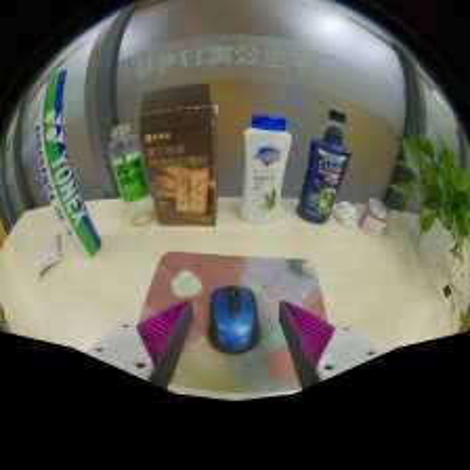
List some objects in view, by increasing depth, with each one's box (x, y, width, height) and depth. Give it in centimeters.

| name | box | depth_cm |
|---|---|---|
| blue computer mouse | [208, 285, 52, 67] | 18.8 |
| brown snack box | [141, 84, 75, 141] | 22.3 |
| clear plastic bottle | [109, 124, 46, 103] | 24.6 |
| white body wash bottle | [239, 115, 53, 107] | 26.0 |
| colorful mouse pad | [141, 252, 186, 142] | 26.4 |
| dark blue shampoo bottle | [298, 109, 52, 116] | 27.4 |
| small white jar | [359, 197, 31, 40] | 31.4 |
| small white packet | [334, 201, 25, 28] | 36.4 |

